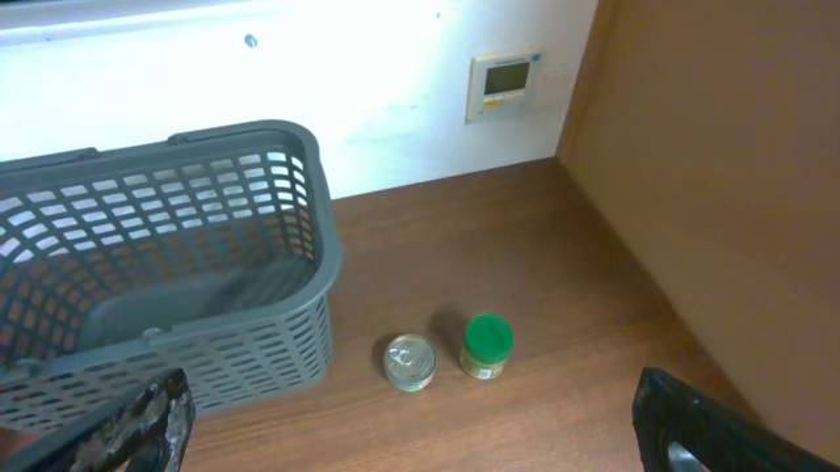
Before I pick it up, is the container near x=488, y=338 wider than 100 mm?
no
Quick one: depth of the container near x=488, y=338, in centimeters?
57.2 cm
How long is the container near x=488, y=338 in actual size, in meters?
0.092 m
